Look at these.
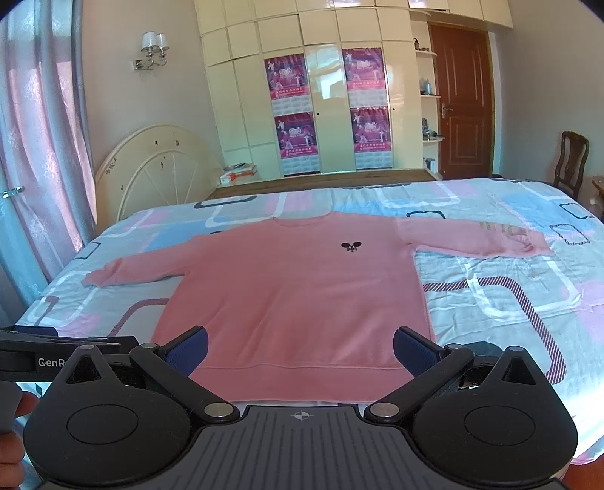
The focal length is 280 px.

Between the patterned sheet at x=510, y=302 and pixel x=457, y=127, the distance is 3.34 m.
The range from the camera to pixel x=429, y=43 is 2.22 m.
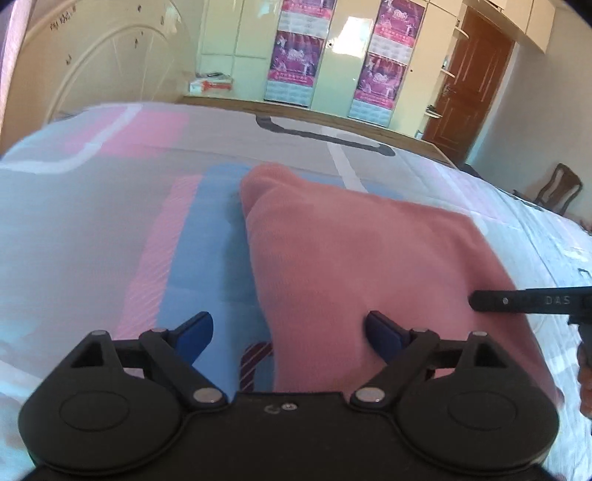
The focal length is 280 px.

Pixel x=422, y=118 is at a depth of 2.26 m.
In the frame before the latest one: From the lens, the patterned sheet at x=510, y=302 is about 0.39 m away.
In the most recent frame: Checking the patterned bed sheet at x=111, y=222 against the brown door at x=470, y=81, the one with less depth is the patterned bed sheet.
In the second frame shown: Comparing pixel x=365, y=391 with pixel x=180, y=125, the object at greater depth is pixel x=180, y=125.
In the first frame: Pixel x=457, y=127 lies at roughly 2.81 m from the camera.
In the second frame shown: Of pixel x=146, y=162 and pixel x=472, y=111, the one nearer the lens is pixel x=146, y=162.
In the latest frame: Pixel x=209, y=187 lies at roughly 0.26 m from the camera.
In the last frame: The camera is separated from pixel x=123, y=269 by 0.17 m.
